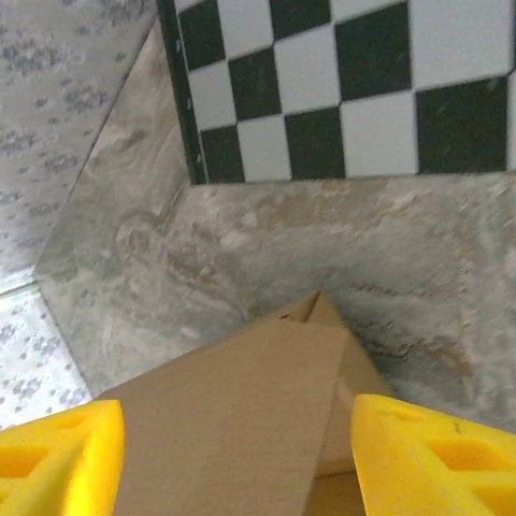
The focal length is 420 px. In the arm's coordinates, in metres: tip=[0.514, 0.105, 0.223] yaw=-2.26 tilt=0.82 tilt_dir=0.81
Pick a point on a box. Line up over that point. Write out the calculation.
Box: at (238, 425)
Where the gripper would land: (511, 221)
Offset right in the picture ≈ -0.051 m
Offset up in the picture ≈ -0.070 m
Picture right, in the arm's axes = (cos(yaw), sin(yaw)) = (cos(-2.26), sin(-2.26)) = (-0.636, -0.772)
Picture up, in the arm's axes = (-sin(yaw), cos(yaw)) = (0.772, -0.636)
Move = offset right × picture right + offset up × picture up = -0.051 × (-0.636, -0.772) + (-0.070) × (0.772, -0.636) = (-0.022, 0.084) m
Target = tip + move = (0.514, 0.105) + (-0.022, 0.084) = (0.492, 0.189) m
Distance to move = √((-0.022)² + 0.084²) = 0.087 m
Lined up to begin with (within 0.02 m)? 0.087 ≥ 0.02, so no
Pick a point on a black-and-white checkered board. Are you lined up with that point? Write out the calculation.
Black-and-white checkered board: at (295, 88)
Where the gripper would land: (511, 221)
Offset right in the picture ≈ -0.112 m
Offset up in the picture ≈ 0.067 m
Picture right, in the arm's axes = (cos(yaw), sin(yaw)) = (cos(-2.26), sin(-2.26)) = (-0.636, -0.772)
Picture up, in the arm's axes = (-sin(yaw), cos(yaw)) = (0.772, -0.636)
Move = offset right × picture right + offset up × picture up = -0.112 × (-0.636, -0.772) + 0.067 × (0.772, -0.636) = (0.123, 0.044) m
Target = tip + move = (0.514, 0.105) + (0.123, 0.044) = (0.637, 0.149) m
Distance to move = √(0.123² + 0.044²) = 0.131 m
Lined up (within 0.02 m)? 0.131 ≥ 0.02, so no
